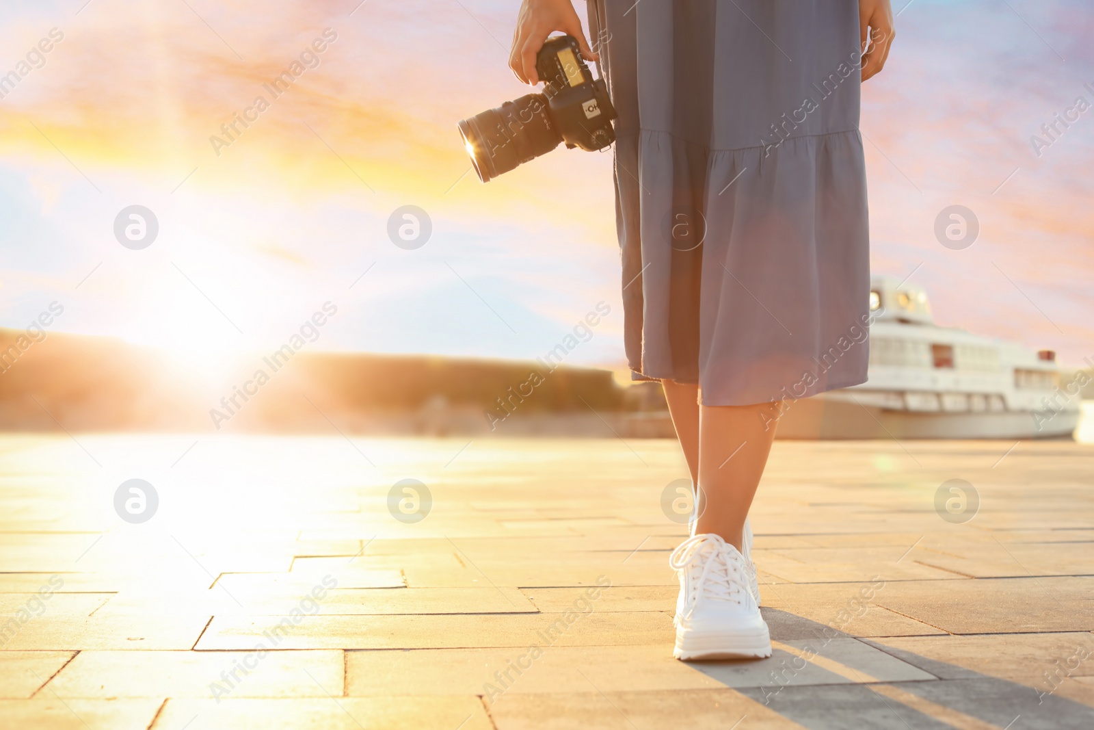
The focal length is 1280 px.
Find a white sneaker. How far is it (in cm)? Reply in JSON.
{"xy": [716, 603], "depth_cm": 135.3}
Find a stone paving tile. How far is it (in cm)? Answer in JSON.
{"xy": [612, 669], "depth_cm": 129.0}
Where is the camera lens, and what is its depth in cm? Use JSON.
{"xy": [509, 135], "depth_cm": 153.6}
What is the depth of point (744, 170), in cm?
143.8
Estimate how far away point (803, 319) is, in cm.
140.5
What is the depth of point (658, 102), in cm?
149.7
